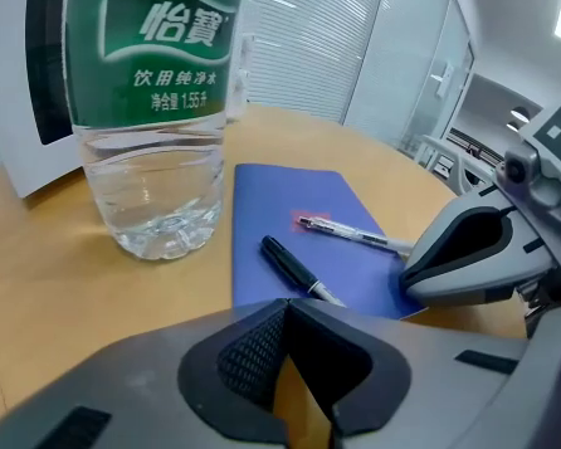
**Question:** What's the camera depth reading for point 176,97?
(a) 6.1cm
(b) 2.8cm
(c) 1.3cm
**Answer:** a

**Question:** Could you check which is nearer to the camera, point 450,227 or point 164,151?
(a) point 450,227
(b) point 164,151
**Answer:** b

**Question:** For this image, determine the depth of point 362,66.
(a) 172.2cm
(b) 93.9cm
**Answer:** b

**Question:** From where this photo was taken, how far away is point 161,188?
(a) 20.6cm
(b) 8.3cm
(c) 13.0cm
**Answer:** b

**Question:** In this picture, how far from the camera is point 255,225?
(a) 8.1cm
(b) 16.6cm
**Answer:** b

